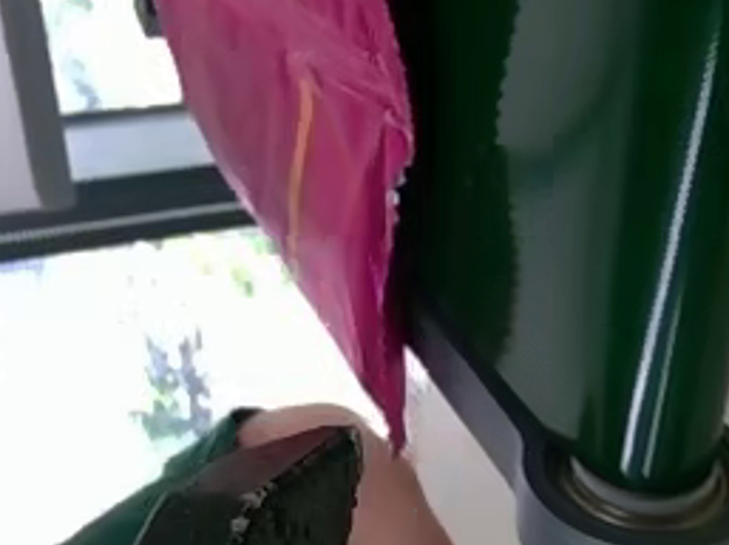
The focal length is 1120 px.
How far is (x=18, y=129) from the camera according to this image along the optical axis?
0.949 meters

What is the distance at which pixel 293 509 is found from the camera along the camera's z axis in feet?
0.276

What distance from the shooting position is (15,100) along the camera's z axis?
36.90 inches

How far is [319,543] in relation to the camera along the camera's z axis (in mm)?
91

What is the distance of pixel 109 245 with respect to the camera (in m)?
1.005
